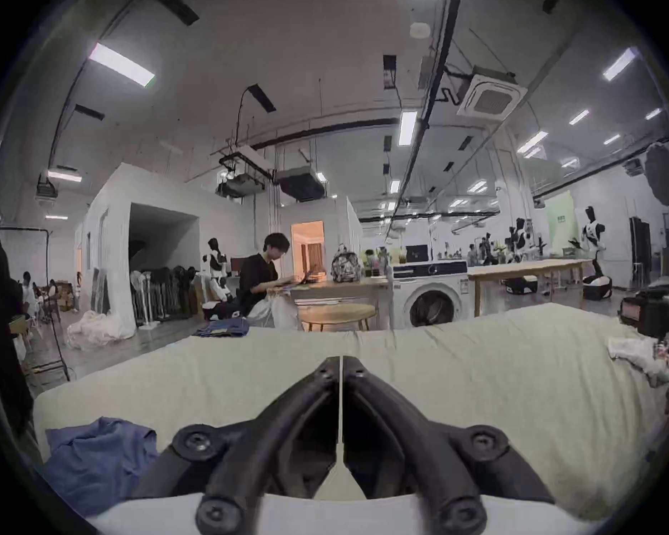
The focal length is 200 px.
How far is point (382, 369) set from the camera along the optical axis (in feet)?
1.760

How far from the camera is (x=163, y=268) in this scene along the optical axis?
11.783 ft

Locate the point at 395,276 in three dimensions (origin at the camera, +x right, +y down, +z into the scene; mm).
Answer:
(431, 66, 1408)

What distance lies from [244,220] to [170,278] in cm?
302.0

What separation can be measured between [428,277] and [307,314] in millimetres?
1099

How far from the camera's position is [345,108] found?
4313 millimetres

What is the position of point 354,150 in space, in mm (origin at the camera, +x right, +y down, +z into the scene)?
(739, -4437, 6898)

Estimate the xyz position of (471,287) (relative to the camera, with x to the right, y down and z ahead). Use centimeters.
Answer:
(107.2, 15.4, 136.5)

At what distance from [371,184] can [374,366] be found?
8.994 meters

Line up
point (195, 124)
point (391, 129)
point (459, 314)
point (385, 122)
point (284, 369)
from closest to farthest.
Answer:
point (284, 369), point (459, 314), point (385, 122), point (195, 124), point (391, 129)

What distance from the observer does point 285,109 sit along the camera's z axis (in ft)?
14.358

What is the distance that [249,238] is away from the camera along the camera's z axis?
20.026ft

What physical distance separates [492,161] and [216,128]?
29.009 ft

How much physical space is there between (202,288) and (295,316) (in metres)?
3.902

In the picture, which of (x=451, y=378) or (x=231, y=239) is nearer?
(x=451, y=378)

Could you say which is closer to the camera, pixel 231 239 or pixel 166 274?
pixel 166 274

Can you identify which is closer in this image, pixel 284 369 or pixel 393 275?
pixel 284 369

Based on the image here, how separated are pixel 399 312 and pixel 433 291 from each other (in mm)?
293

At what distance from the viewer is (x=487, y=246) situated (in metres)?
5.356

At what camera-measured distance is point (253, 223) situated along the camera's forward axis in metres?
6.256

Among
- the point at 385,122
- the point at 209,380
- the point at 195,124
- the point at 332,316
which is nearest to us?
the point at 209,380

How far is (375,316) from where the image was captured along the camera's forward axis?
5.699 ft

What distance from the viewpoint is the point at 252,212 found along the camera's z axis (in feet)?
20.385
